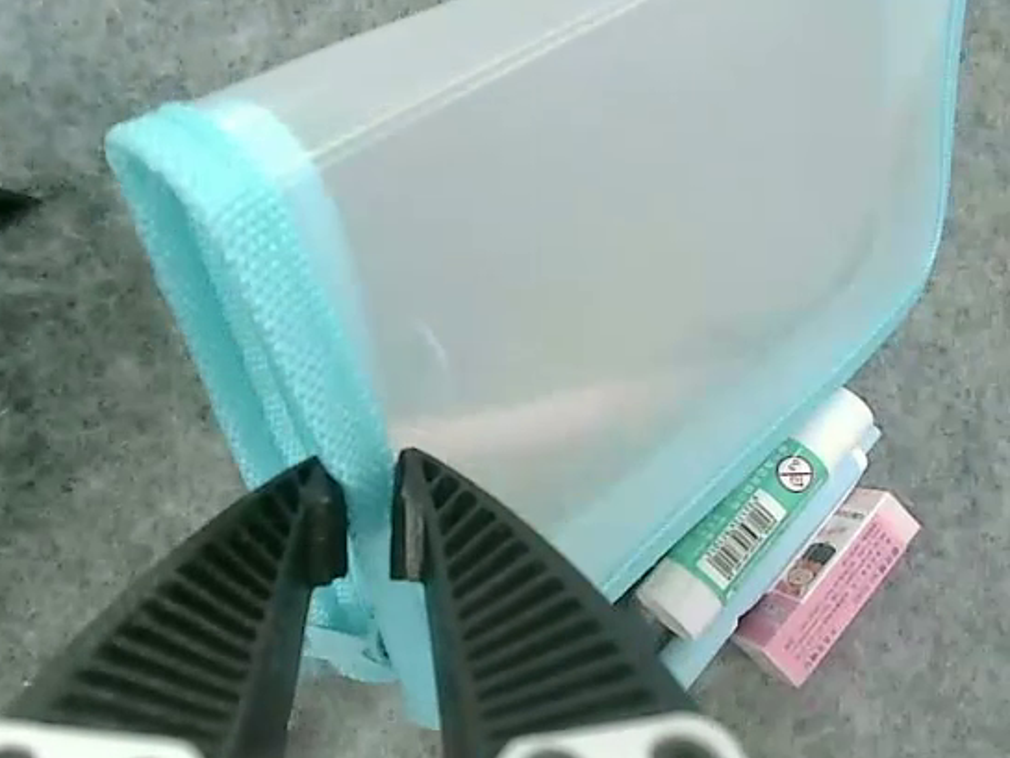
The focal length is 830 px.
Query: How long is the small pink box please? Roughly is fine. Tell me briefly.
Result: The real-world length of the small pink box comes to approximately 6 centimetres.
Query: Checking: how far is the small pink box from my camera right now? Roughly is fine. Tell me briefly.
Result: From the viewpoint of this photo, the small pink box is 23 centimetres away.
Query: how far away is the white tube from the camera in this shot
Roughly is fine. Tell me briefly.
Result: The depth of the white tube is 23 centimetres.
